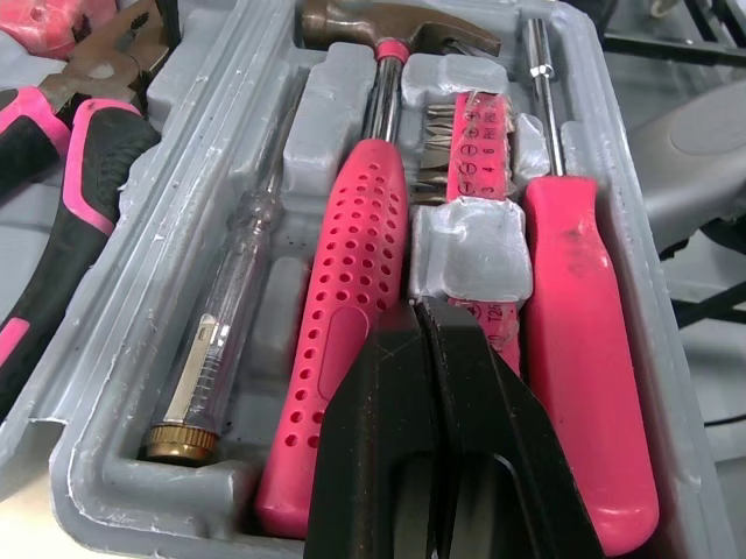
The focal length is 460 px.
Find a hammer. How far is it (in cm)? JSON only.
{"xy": [363, 233], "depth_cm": 10.7}
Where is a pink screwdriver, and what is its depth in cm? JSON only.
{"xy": [583, 349], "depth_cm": 9.5}
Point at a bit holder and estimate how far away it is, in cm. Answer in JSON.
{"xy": [471, 140], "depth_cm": 13.0}
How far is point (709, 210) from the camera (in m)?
0.290
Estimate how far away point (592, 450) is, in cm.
8.4
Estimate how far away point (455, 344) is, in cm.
7.4
